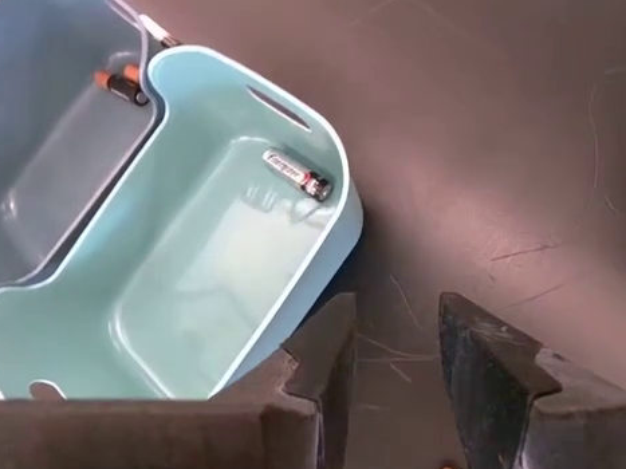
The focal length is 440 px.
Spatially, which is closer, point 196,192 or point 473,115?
point 473,115

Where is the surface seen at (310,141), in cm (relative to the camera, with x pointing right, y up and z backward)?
(-0.1, 5.3, -25.1)

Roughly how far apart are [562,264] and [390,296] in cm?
9.4

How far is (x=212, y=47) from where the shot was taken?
1.116 feet

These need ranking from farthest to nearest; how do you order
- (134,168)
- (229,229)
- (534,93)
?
(229,229), (134,168), (534,93)

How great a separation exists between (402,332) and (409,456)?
66 mm

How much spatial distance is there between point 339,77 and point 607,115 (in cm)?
16.4

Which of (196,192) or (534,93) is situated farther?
(196,192)

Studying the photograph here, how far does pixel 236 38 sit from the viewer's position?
13.12 inches

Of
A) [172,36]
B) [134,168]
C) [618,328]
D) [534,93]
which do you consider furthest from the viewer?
[172,36]

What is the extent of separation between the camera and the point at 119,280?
30.9 cm

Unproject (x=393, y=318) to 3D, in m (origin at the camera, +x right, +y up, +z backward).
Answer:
(0.047, -0.048, -0.248)

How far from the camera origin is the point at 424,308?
24.2cm

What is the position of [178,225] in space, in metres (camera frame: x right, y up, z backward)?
(-0.092, 0.006, -0.311)

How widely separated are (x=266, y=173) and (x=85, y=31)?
0.189 meters

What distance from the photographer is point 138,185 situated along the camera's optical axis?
0.918 ft

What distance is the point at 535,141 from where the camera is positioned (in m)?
0.238

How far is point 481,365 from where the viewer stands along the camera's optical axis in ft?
0.237

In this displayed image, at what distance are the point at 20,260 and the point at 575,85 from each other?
393mm

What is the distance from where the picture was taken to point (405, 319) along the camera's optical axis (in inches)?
9.64

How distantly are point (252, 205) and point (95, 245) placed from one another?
3.88 inches

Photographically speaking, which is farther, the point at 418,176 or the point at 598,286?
the point at 418,176

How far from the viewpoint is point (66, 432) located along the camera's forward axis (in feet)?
0.126
